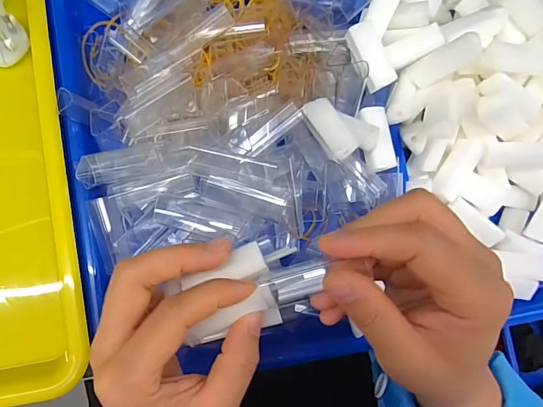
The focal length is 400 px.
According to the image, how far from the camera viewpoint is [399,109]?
12.12 inches

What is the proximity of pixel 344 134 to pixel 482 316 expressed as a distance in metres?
0.144

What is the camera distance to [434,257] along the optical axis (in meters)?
0.175

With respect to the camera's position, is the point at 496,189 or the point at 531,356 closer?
the point at 496,189

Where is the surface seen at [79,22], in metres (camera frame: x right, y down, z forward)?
(-0.155, -0.143, 0.319)

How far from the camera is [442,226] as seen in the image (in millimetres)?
194

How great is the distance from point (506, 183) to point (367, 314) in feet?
0.718

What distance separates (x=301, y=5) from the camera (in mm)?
353

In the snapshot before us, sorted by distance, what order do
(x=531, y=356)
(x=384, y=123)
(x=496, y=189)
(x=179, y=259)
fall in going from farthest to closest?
(x=531, y=356), (x=496, y=189), (x=384, y=123), (x=179, y=259)

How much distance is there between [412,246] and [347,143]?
11.6 cm

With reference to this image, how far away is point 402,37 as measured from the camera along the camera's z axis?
0.305 m

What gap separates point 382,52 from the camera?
30.0 cm

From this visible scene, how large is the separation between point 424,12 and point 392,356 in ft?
0.806

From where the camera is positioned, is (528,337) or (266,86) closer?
(266,86)

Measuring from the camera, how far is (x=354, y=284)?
185 mm

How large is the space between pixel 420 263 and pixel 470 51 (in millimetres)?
190

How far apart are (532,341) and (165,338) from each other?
0.660m

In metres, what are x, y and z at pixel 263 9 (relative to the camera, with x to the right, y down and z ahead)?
(-0.009, -0.154, 0.339)

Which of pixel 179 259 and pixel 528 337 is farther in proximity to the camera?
pixel 528 337

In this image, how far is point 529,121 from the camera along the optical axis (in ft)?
1.067

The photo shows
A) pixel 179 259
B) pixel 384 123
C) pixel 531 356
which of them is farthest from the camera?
pixel 531 356

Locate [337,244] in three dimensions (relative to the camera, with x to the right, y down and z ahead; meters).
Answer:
(0.029, 0.020, 0.190)

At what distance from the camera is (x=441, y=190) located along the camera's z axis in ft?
1.073
